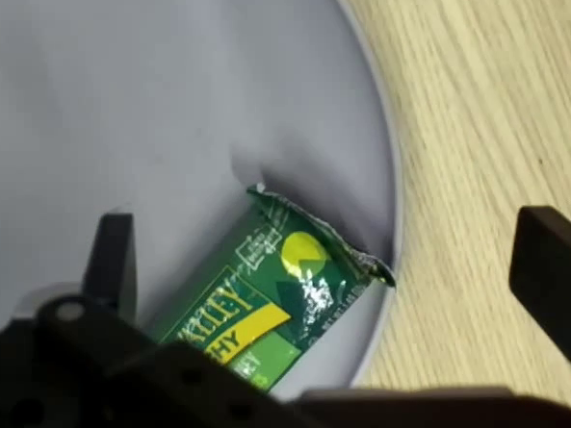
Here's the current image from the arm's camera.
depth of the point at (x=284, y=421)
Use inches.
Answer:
It's about 3.2 inches away.
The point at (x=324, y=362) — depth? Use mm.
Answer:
The depth is 248 millimeters.
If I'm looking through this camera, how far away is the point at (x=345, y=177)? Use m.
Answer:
Looks like 0.227 meters.
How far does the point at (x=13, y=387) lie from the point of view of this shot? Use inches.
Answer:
Around 4.0 inches.
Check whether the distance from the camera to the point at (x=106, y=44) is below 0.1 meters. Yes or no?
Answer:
No.
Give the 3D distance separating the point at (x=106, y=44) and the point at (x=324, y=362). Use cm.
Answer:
12.9 centimeters or so.
